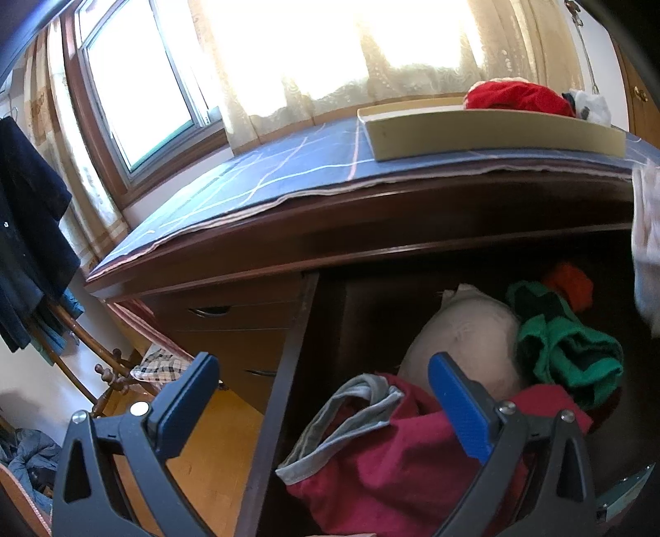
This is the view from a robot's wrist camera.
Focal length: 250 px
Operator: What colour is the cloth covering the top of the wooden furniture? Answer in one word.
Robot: Blue
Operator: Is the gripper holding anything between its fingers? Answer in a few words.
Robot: No, it is holding nothing.
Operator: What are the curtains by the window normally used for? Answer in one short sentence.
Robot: They are used to block light and give privacy.
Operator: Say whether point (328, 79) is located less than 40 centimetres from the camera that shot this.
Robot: no
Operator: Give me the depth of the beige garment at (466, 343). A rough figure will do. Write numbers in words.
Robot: seventeen centimetres
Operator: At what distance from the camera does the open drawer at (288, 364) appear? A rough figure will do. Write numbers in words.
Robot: sixteen centimetres
